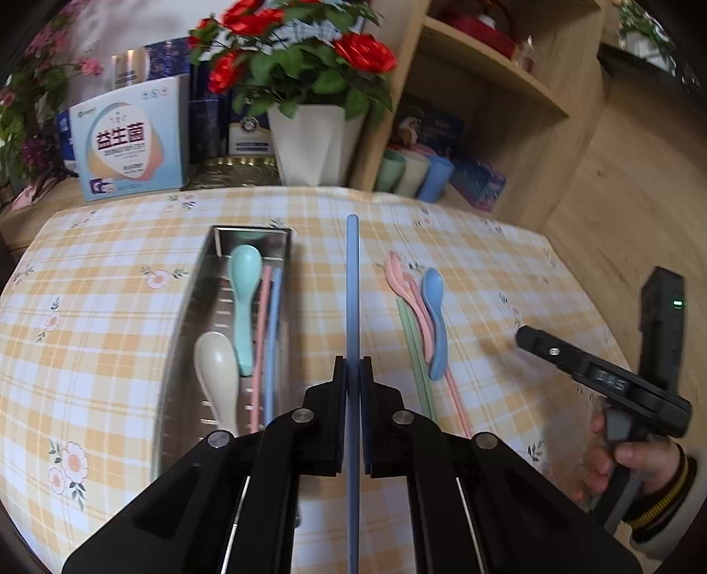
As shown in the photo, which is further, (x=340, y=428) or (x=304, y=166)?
(x=304, y=166)

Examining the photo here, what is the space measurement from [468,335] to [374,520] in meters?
0.230

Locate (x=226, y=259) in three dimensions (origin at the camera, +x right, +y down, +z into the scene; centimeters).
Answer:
(-15.0, -4.1, 30.1)

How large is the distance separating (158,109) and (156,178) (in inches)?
5.79

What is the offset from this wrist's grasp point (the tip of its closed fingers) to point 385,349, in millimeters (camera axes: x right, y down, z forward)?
(34, 21, 137)

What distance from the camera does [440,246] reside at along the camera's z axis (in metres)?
0.427

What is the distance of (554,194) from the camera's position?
0.531m

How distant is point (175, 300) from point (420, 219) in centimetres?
40.9

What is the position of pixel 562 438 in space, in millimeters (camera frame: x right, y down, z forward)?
(254, 176, 218)

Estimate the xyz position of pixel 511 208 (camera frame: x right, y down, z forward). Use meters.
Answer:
(0.420, -0.225, 0.602)

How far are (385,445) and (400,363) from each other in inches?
7.65

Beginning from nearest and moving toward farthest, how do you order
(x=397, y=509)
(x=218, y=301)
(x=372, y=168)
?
1. (x=397, y=509)
2. (x=218, y=301)
3. (x=372, y=168)

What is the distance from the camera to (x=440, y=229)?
0.470 metres

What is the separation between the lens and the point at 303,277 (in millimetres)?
310

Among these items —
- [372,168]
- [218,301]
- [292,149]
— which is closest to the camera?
[218,301]

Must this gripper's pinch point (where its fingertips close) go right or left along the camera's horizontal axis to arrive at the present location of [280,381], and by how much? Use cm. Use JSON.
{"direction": "left", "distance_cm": 5.0}

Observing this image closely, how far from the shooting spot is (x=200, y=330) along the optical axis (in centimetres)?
23.0

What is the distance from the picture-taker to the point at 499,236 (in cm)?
53.0

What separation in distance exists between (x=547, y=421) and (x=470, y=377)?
12.4 centimetres

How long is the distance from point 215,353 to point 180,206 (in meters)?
0.294

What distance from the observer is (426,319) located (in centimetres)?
29.7

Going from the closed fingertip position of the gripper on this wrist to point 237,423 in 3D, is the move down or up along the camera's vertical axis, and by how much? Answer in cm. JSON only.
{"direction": "down", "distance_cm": 6.8}

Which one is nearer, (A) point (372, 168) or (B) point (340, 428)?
(B) point (340, 428)

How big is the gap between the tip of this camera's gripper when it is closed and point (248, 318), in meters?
0.139

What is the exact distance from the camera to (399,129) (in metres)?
0.565

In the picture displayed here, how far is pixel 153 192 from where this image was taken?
0.419m
